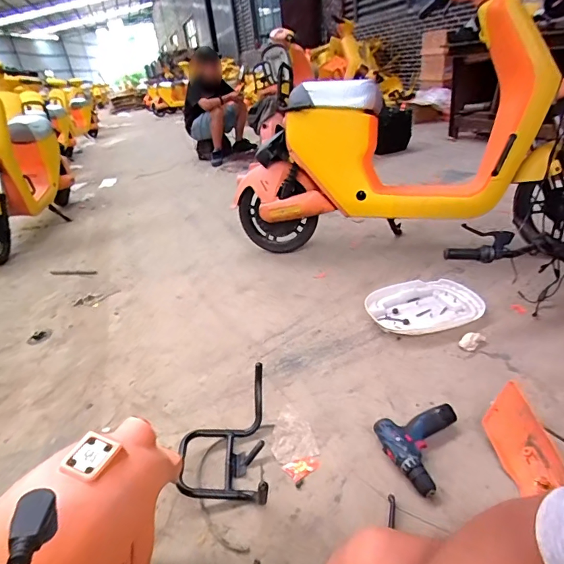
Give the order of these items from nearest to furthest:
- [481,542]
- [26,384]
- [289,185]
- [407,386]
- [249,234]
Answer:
[481,542], [407,386], [26,384], [289,185], [249,234]

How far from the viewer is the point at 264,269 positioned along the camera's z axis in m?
1.852

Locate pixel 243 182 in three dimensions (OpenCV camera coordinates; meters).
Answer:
(-0.183, -0.468, 1.893)

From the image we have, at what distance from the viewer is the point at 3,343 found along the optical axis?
5.095 ft

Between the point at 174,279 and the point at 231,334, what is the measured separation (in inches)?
24.80

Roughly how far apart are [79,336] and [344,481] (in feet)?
3.750

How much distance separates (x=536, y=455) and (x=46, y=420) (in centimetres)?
125.8

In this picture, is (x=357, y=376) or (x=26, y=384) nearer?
(x=357, y=376)

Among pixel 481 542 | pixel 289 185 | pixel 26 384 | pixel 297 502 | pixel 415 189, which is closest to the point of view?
pixel 481 542

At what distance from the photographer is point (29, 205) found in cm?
248.5

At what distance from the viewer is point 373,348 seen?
1250mm

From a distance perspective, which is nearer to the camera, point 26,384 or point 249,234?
point 26,384

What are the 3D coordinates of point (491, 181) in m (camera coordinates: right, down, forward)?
(0.810, -0.390, 1.572)

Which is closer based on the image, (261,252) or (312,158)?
(312,158)

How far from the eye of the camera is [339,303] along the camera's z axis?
1510 millimetres

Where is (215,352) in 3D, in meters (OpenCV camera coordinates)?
(-0.222, 0.235, 1.332)

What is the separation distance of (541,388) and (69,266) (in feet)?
7.212

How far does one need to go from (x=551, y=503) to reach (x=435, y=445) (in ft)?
2.307

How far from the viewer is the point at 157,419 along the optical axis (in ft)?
3.593

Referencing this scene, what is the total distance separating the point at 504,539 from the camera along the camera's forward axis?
0.267 metres

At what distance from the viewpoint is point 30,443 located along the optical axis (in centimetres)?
108.4

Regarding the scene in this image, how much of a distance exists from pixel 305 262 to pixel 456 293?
0.699 meters

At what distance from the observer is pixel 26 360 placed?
1.425m
